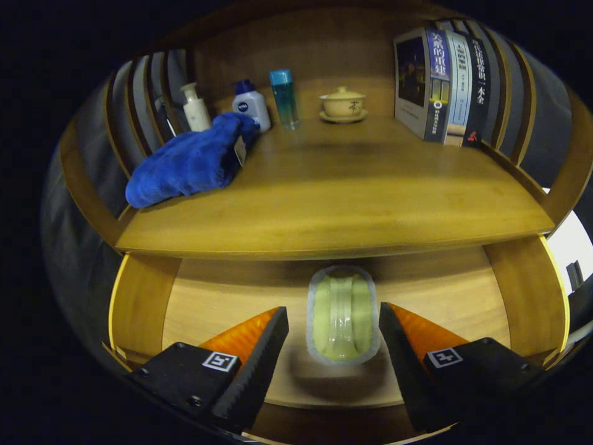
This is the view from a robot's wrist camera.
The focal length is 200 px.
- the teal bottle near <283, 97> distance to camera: 289 millimetres
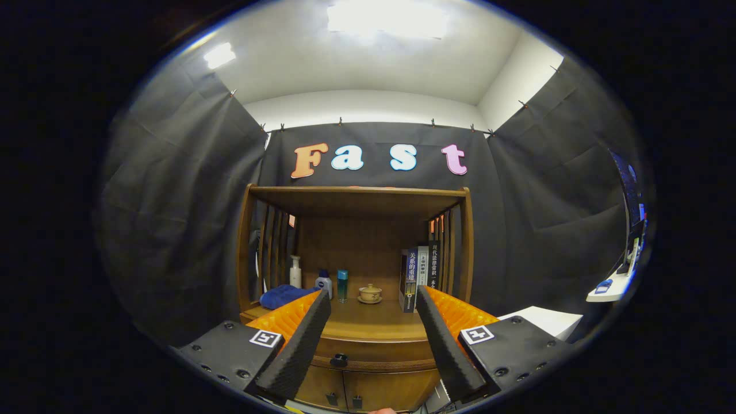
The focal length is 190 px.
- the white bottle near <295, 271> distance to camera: 628 millimetres
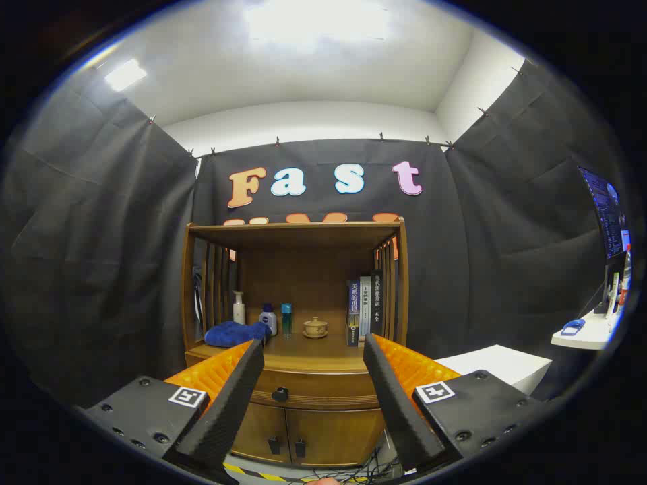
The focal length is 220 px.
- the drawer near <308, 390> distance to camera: 407 millimetres
